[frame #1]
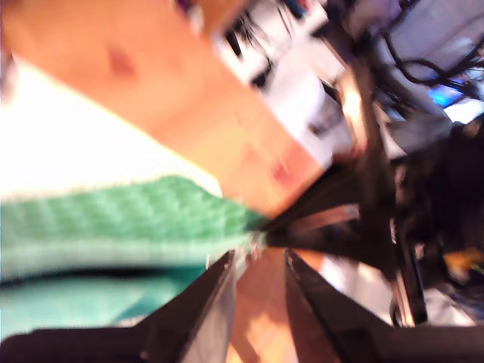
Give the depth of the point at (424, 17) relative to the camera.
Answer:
It's roughly 1759 millimetres from the lens.
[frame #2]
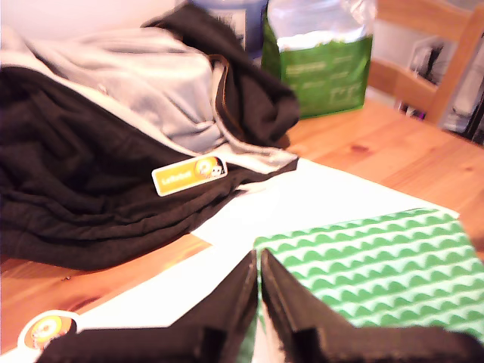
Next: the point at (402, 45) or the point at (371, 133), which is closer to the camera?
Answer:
the point at (371, 133)
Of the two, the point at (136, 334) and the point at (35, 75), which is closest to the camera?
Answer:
The point at (136, 334) is closest.
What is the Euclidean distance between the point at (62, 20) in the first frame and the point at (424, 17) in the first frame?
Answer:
I get 1919 millimetres.
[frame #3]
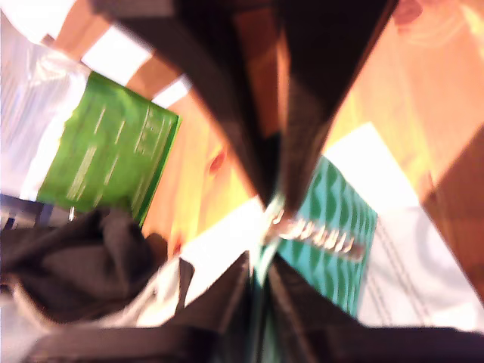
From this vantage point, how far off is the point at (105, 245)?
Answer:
Roughly 352 millimetres.
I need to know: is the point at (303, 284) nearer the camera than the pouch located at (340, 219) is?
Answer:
yes
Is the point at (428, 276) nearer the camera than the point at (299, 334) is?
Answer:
no
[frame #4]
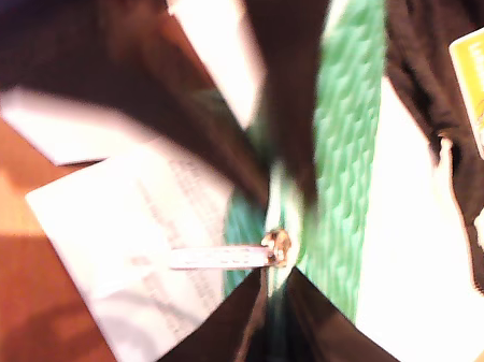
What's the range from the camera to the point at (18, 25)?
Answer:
That's 99 millimetres.
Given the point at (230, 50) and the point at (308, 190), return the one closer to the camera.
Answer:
The point at (308, 190) is the nearer one.
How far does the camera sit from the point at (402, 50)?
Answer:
346 millimetres.
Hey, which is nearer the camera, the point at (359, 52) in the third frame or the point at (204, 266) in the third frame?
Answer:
It looks like the point at (359, 52) in the third frame is nearer.
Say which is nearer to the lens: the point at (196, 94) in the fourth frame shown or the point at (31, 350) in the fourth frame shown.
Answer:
The point at (196, 94) in the fourth frame shown is nearer the lens.
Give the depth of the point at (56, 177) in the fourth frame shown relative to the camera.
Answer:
I'd estimate 245 millimetres.
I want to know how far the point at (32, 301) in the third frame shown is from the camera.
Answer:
It's roughly 338 millimetres from the lens.
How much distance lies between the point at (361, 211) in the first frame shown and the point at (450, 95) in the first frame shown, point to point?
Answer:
About 2007 millimetres.
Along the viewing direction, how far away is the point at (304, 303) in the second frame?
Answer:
The depth is 89 millimetres.
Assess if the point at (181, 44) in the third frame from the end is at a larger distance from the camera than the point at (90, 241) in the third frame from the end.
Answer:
yes
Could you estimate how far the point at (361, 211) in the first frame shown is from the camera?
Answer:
Approximately 200 millimetres.
